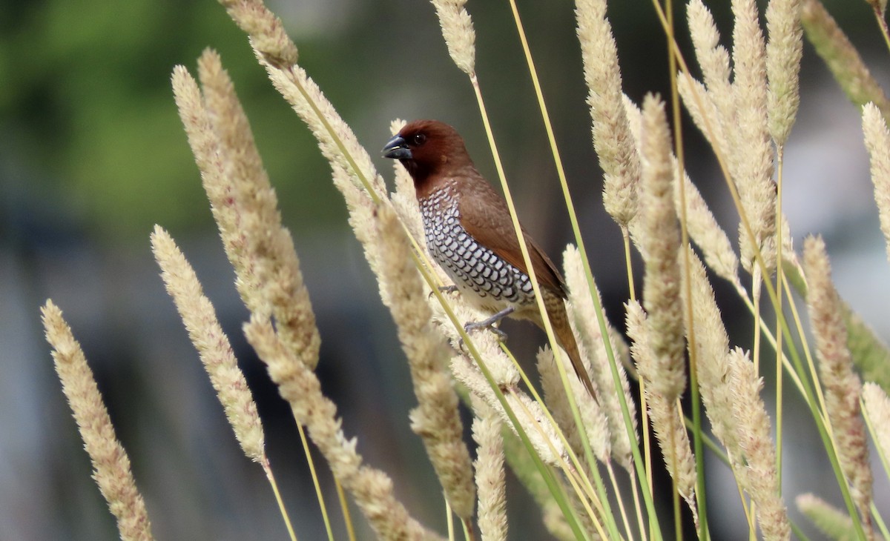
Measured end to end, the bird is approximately 0.11m.
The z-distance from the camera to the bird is 0.41m.
